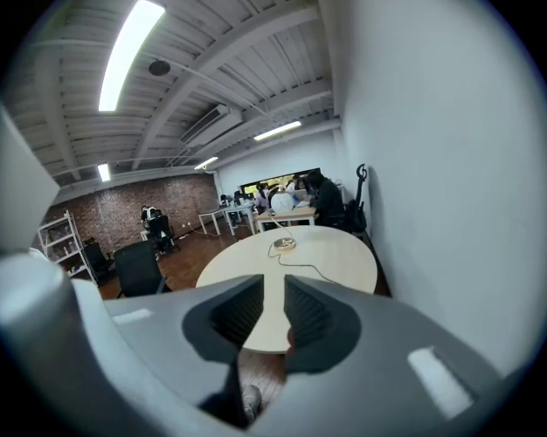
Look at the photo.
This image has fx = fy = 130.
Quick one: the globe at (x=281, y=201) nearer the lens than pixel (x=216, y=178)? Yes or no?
Yes.

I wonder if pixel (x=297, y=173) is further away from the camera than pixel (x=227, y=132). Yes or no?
Yes.

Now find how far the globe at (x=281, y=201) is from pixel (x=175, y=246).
I get 4.24m.

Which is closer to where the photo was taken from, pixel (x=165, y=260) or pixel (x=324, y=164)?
Looks like pixel (x=165, y=260).

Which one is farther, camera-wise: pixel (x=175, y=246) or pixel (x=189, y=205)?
The more distant is pixel (x=189, y=205).

